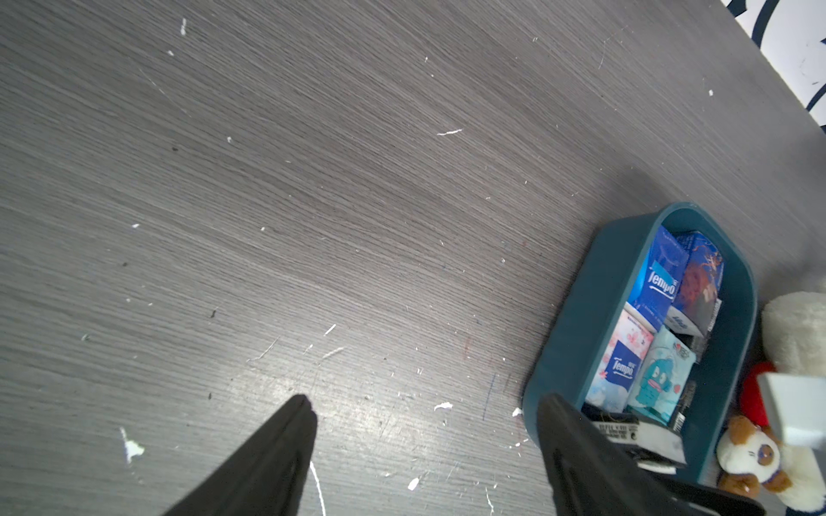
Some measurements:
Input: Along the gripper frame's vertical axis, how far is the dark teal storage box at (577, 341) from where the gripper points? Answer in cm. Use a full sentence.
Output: The up/down move of the end effector in its own frame that lines it up with the dark teal storage box at (577, 341) is 7.9 cm down.
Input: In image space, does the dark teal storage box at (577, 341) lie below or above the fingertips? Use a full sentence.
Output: In the picture, the dark teal storage box at (577, 341) is above the fingertips.
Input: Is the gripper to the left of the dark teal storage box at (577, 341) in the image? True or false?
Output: True.
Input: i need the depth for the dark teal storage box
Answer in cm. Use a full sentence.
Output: The distance between the lens and the dark teal storage box is 23.2 cm.
